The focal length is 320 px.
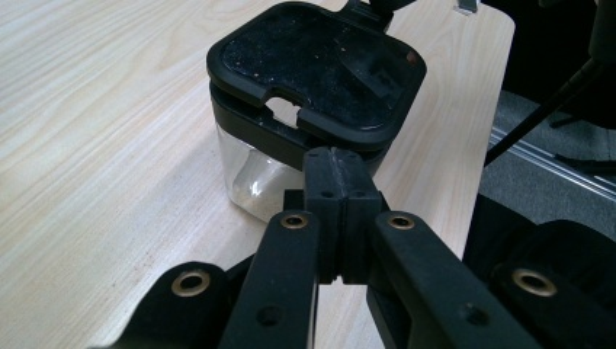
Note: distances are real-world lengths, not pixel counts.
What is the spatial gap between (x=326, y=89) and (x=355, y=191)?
1.94 inches

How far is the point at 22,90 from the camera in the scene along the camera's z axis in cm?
20.8

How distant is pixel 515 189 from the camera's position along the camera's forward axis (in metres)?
1.026

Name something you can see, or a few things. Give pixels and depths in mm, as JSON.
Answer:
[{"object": "black lid", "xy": [320, 66], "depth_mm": 123}]

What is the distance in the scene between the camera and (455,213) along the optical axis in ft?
0.656

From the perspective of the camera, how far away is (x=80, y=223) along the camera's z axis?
0.165 m

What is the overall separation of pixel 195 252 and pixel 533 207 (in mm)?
1140

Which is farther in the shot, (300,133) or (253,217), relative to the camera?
(253,217)

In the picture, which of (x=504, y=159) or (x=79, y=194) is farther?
(x=504, y=159)

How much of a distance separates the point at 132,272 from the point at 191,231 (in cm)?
3.3

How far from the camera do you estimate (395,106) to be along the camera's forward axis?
0.383 feet

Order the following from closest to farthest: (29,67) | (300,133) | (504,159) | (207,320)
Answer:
(207,320), (300,133), (29,67), (504,159)

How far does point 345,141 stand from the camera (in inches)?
3.80

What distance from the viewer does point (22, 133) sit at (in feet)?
0.624

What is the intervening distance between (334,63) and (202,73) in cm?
15.0

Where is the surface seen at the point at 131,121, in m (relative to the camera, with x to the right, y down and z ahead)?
(-0.116, -0.035, 0.206)

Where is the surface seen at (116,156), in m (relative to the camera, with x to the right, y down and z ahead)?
(-0.116, -0.011, 0.190)

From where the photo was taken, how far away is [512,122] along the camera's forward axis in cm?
119.4
